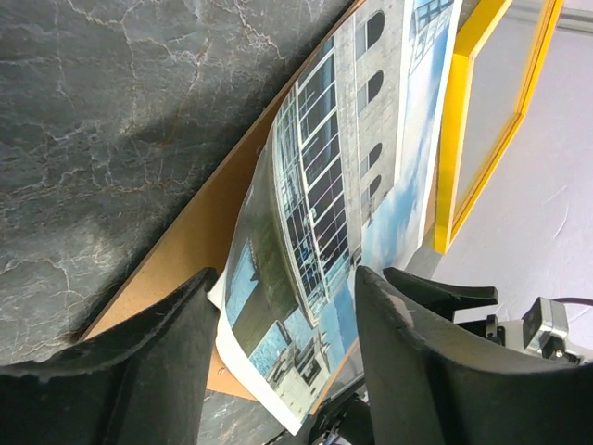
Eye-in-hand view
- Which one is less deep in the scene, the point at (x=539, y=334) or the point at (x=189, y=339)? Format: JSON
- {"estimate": "point at (x=189, y=339)"}
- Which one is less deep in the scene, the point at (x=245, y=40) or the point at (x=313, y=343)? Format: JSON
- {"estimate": "point at (x=245, y=40)"}
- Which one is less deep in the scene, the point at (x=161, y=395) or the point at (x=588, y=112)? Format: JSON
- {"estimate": "point at (x=161, y=395)"}
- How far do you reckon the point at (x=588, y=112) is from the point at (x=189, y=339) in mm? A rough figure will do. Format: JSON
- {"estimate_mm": 897}
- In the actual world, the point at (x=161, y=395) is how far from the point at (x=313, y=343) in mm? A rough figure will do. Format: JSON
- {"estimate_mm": 302}
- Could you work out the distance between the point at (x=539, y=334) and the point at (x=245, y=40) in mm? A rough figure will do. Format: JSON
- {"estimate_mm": 365}
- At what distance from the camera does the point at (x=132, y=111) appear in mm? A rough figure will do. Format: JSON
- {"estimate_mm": 131}
